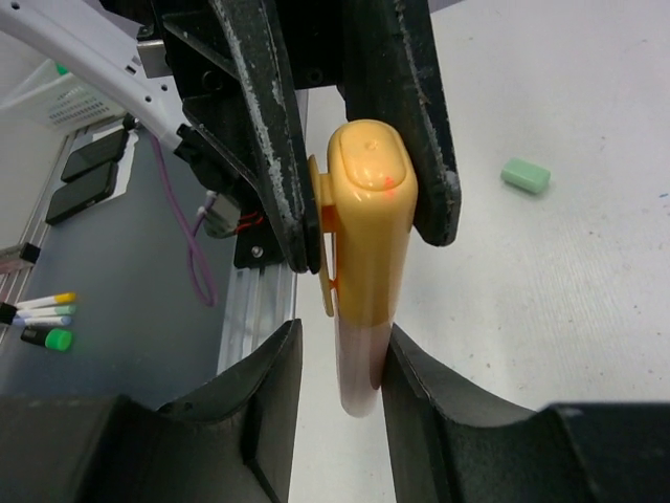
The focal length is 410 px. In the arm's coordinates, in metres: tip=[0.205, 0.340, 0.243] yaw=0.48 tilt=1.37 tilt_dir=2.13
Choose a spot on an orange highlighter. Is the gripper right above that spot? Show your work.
Orange highlighter: at (366, 193)
Where the gripper would land: (452, 399)
Offset right in the picture: about 0.039 m, after correcting for the viewing angle (in raw pixels, the point is left of the landing spot)
Offset up in the picture: about -0.014 m, after correcting for the viewing angle (in raw pixels, the point is above the landing spot)
Picture right, in the arm's axes = (cos(yaw), sin(yaw)) = (cos(0.48), sin(0.48)) = (0.887, 0.462)
Picture up, in the arm's axes = (-sin(yaw), cos(yaw)) = (-0.462, 0.887)
Move = offset right * picture right + offset up * picture up = 0.039 * (0.887, 0.462) + (-0.014) * (-0.462, 0.887) = (0.041, 0.006) m
Goal = tip + move = (0.205, 0.340) + (0.041, 0.006) = (0.246, 0.346) m
Distance to move = sqrt(0.041^2 + 0.006^2) = 0.041 m
Lined up (within 0.02 m)? 0.041 >= 0.02, so no
